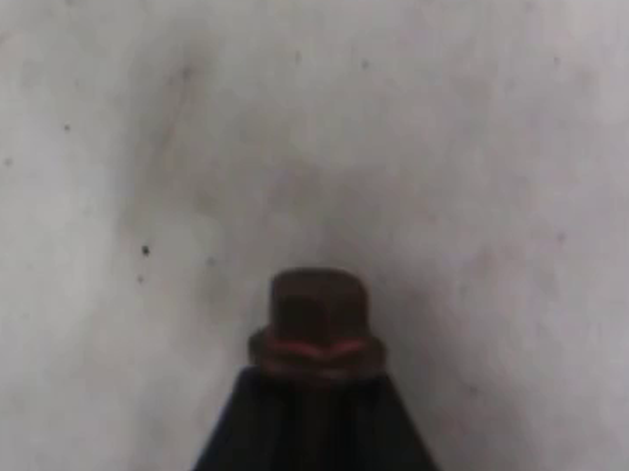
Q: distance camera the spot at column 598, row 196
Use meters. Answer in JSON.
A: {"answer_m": 0.125}
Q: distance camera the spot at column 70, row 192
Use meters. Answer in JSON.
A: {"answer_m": 0.138}
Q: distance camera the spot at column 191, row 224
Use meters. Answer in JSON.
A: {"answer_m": 0.135}
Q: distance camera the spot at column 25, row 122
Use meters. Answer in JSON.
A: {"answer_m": 0.139}
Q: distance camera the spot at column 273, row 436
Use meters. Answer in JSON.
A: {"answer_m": 0.102}
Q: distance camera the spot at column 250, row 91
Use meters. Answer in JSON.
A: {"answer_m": 0.132}
